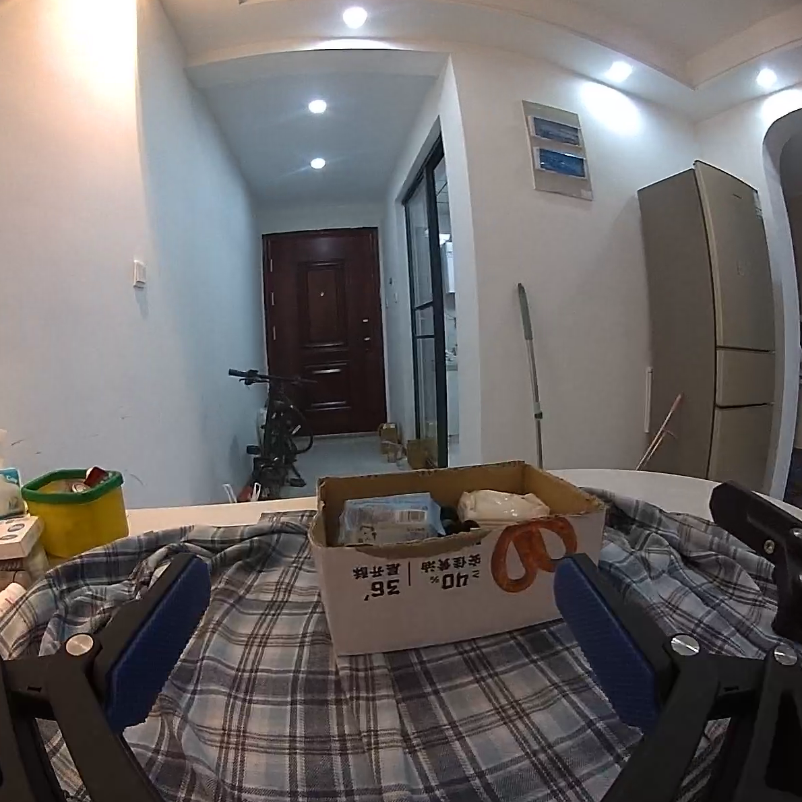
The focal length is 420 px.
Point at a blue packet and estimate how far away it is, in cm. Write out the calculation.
Location: (388, 517)
Opposite edges: (340, 526), (439, 514)
Size in the image = √((439 − 340)² + (526 − 514)²) = 100 px
True size ≈ 7.7 cm
Distance from the camera = focal length × true size ÷ size in the image = 420 × 7.7 ÷ 100 = 32.3 cm
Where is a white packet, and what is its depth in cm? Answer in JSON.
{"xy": [496, 503], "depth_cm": 34.0}
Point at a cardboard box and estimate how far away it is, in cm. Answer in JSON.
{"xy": [452, 574], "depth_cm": 26.4}
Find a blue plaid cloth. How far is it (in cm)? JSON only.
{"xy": [351, 722], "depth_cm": 20.6}
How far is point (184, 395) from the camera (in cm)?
165.4
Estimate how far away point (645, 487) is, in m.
0.554
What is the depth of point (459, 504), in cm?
35.6
